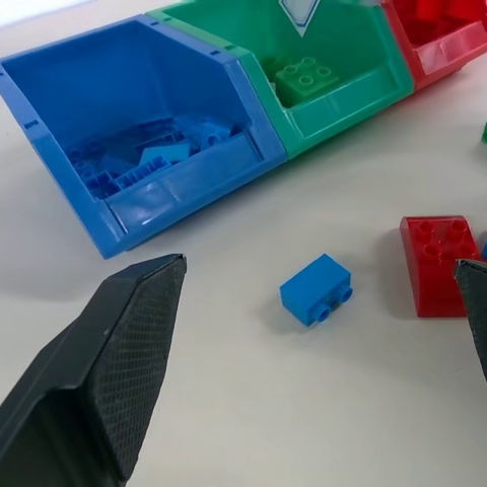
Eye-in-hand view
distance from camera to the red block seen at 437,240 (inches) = 8
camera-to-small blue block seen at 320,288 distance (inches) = 8
